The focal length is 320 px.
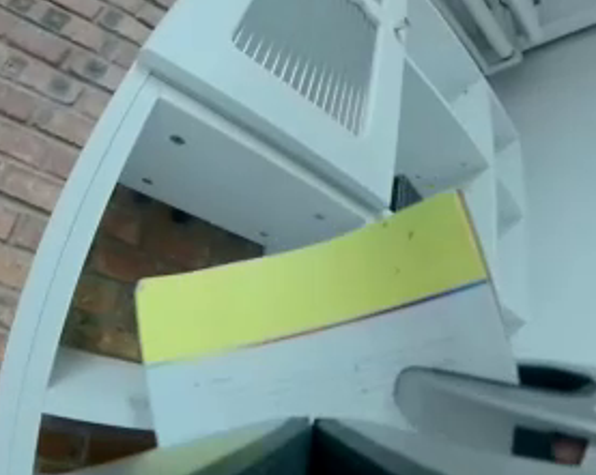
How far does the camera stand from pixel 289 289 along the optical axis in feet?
0.588

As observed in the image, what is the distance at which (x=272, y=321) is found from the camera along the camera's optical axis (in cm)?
17.8

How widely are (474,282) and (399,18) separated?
1.775 feet

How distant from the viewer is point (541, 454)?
0.284 feet

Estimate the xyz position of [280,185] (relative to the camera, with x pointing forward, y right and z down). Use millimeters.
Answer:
(344, -18, -55)

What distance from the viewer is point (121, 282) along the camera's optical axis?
0.471 m

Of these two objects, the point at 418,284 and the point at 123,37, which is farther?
the point at 123,37

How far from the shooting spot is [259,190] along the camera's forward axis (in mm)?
363

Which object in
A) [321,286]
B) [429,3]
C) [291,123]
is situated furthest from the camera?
[429,3]

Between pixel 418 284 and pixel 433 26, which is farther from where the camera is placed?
pixel 433 26

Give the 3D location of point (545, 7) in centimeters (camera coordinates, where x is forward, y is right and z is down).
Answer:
(122.0, 124.5, -119.5)

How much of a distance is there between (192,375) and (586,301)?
1263mm

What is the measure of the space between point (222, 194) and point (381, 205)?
193 millimetres

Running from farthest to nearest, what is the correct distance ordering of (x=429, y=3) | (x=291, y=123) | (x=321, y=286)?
1. (x=429, y=3)
2. (x=291, y=123)
3. (x=321, y=286)

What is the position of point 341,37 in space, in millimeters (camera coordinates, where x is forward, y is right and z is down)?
(396, 56, -268)

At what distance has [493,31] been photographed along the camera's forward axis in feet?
3.836

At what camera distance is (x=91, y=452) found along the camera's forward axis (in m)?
0.388

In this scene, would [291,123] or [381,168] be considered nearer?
[291,123]

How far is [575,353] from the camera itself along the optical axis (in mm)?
840

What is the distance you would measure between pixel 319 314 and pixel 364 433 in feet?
0.268

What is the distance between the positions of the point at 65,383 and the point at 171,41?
0.276m

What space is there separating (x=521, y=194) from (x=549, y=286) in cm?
38.7

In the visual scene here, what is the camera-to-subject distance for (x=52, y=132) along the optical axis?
0.436 meters
